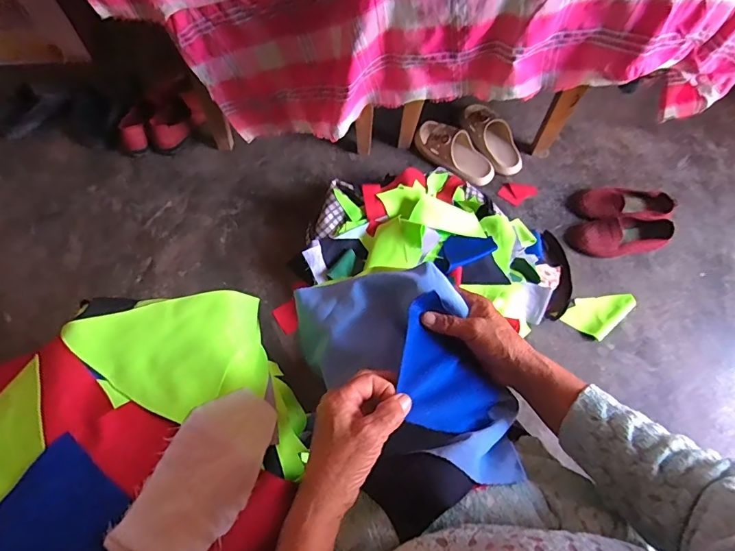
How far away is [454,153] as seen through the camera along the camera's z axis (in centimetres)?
108.1

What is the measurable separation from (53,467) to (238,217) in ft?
2.254

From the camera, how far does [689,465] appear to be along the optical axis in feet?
1.157

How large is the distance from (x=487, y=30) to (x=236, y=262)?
25.77 inches

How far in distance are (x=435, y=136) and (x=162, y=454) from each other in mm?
901

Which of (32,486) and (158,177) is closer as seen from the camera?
(32,486)

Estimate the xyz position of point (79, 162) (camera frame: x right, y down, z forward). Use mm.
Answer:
(-688, -270, 1056)

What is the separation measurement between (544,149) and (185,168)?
89.8cm

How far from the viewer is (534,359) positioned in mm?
428

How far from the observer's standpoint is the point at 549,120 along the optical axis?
1.002m

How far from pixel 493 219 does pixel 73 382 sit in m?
0.791

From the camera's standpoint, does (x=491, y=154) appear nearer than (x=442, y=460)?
No

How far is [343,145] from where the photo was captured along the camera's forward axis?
1.089m

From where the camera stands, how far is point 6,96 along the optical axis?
111.5 cm

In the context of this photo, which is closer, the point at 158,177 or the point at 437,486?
the point at 437,486

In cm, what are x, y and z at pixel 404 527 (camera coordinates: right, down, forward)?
(3.2, 21.4, 37.5)

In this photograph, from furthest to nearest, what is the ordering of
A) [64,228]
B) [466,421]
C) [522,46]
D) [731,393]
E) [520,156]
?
[520,156], [64,228], [731,393], [522,46], [466,421]

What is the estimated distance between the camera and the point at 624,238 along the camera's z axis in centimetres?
101.9

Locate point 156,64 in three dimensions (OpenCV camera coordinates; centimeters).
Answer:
(-55.3, -55.5, 115.9)

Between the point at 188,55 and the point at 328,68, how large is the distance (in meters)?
0.279

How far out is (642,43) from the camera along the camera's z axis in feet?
2.173

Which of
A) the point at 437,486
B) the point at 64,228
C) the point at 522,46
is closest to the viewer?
the point at 437,486

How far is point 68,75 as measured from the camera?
44.38 inches
